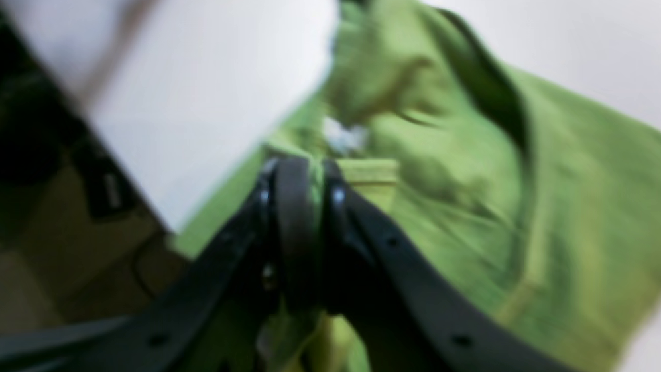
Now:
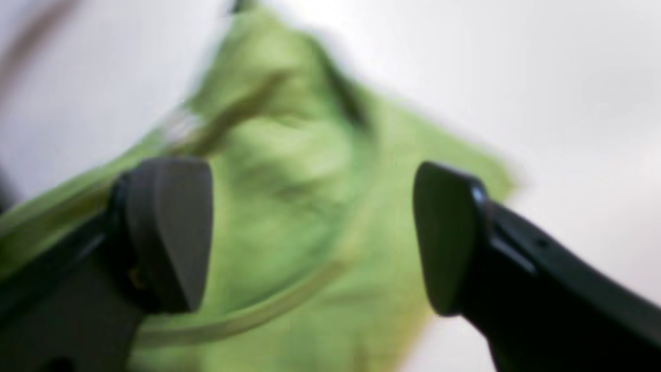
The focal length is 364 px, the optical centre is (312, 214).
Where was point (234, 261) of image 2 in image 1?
hidden
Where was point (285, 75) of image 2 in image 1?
[417, 66]
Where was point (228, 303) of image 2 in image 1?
hidden
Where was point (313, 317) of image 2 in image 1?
hidden
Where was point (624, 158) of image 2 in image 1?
out of view
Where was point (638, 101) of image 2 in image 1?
out of view
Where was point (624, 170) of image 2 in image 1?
out of view
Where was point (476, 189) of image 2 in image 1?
on the gripper
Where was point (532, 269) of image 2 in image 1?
on the gripper
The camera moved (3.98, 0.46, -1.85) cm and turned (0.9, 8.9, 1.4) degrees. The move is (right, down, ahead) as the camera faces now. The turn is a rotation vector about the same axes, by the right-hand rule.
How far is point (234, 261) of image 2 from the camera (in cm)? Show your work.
In image 1: hidden, so can't triangulate
Depth by eye ≈ 19.0 cm
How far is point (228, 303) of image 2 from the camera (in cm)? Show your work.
In image 1: hidden, so can't triangulate
Depth by eye ≈ 18.3 cm
